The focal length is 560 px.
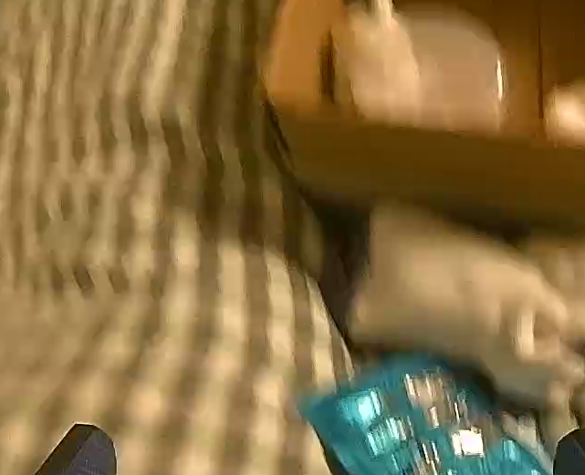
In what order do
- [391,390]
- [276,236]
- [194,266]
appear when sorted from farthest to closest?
1. [276,236]
2. [194,266]
3. [391,390]

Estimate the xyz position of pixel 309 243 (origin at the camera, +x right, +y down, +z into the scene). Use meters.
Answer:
(0.007, 0.003, 0.239)

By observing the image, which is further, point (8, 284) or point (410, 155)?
point (8, 284)

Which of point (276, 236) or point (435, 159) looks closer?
point (435, 159)

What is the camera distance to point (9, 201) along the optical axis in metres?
0.276

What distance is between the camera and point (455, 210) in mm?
225

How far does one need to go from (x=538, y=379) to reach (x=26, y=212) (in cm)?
24.5

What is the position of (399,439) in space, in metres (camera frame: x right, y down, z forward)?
(0.034, 0.066, 0.171)

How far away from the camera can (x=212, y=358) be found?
0.176 metres

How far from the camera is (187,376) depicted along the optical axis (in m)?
0.169

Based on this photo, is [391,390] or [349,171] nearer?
[391,390]

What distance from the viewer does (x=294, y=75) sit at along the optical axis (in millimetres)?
213

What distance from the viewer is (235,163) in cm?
24.4

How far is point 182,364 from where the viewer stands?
0.565 ft

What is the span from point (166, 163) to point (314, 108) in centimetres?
8.9

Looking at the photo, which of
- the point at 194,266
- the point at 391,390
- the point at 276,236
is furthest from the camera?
the point at 276,236

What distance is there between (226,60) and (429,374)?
0.185 m

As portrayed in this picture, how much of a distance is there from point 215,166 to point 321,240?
0.188 feet

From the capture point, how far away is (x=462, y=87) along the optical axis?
0.209m

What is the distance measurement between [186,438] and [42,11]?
0.331 metres

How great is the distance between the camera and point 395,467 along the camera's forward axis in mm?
162

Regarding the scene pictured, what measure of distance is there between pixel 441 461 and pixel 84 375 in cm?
11.8

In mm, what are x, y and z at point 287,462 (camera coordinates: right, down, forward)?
(-2, 68, 160)
